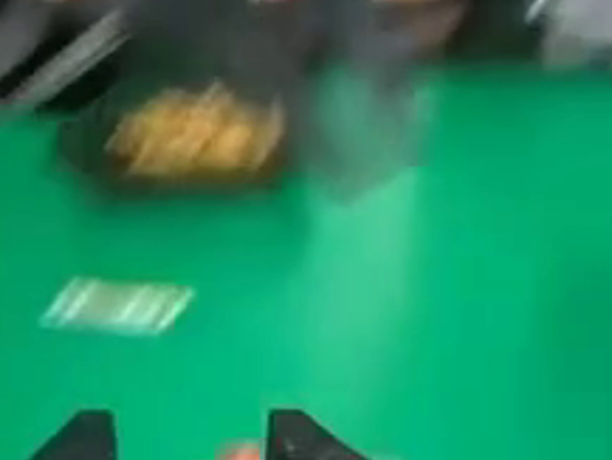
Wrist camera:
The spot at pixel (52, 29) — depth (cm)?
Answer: 26.4 cm.
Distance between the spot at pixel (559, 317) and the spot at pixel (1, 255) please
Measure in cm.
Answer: 34.5 cm.
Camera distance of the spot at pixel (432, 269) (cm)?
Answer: 56.0 cm.
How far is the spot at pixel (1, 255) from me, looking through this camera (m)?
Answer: 0.592 m.
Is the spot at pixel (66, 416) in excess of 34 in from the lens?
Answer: No.
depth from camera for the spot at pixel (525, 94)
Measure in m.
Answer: 0.643 m.
